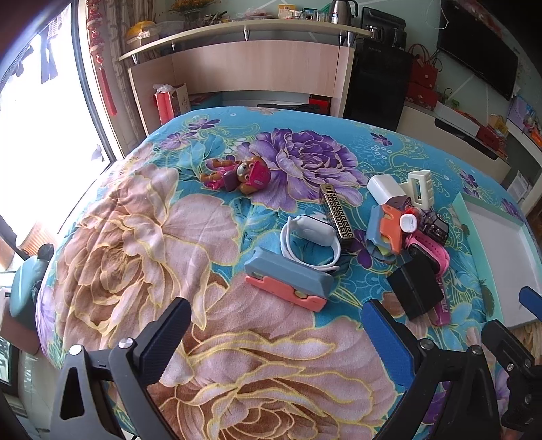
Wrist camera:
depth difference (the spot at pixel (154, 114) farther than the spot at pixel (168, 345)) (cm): 97
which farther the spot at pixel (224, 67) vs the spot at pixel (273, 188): spot at pixel (224, 67)
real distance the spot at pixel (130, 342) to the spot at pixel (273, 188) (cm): 23
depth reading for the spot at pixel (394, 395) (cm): 12
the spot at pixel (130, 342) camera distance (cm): 6
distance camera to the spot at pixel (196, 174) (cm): 26
